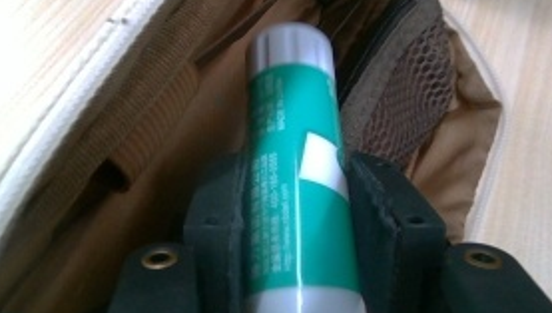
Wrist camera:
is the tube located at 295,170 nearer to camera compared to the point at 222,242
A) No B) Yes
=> A) No
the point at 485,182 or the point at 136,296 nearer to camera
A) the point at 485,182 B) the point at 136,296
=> B) the point at 136,296
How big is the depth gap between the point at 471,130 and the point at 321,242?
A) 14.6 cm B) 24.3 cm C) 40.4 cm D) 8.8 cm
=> D) 8.8 cm
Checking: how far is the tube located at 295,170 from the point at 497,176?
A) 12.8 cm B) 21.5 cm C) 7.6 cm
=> A) 12.8 cm
